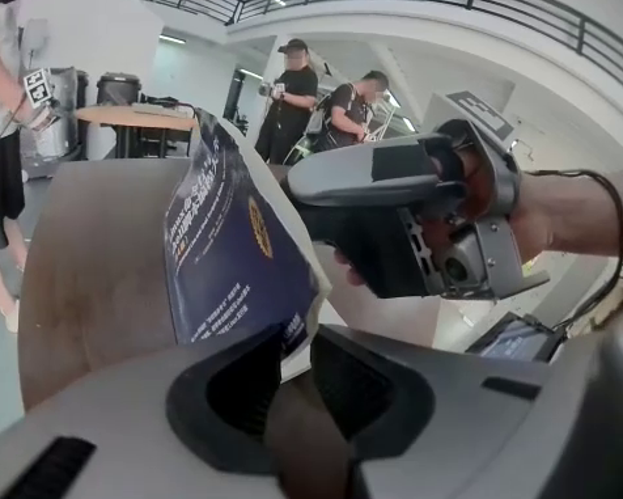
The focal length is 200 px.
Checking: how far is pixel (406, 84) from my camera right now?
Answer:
282.8 centimeters
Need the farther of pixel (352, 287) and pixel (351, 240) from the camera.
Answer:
pixel (352, 287)
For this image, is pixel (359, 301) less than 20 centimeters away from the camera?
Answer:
no
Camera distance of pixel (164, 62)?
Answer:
285.4 centimeters
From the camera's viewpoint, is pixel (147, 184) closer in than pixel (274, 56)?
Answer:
yes
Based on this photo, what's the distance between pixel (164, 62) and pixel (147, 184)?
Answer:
611.5 centimeters
